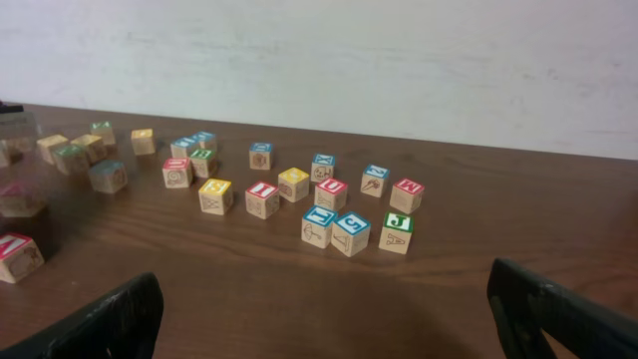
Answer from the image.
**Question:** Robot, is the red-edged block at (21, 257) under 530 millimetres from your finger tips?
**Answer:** yes

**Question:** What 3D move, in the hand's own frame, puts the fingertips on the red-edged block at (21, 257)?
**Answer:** 269 millimetres to the left, then 116 millimetres down, then 161 millimetres forward

